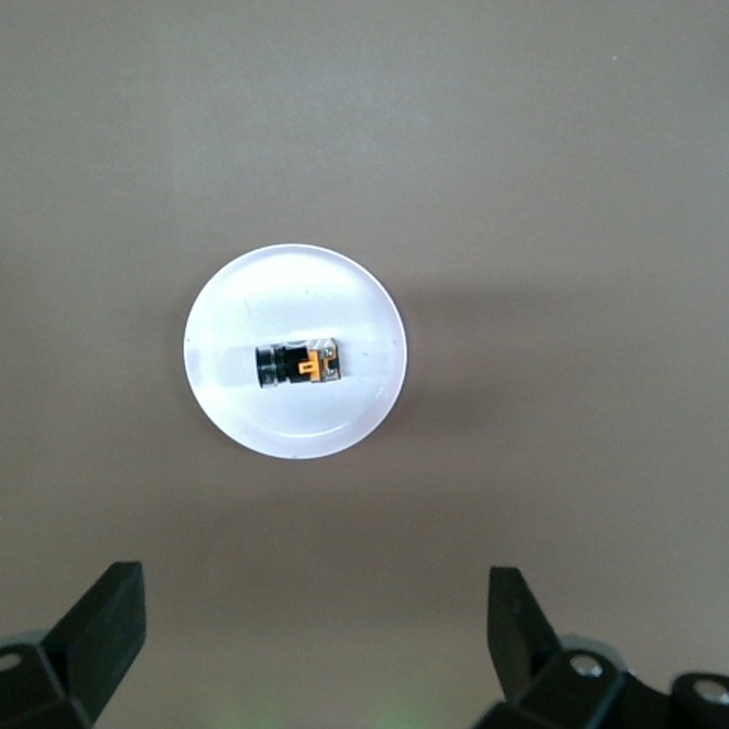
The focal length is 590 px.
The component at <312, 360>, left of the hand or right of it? Going by the photo, left.
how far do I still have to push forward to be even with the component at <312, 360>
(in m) 0.320 metres in the pointing direction.
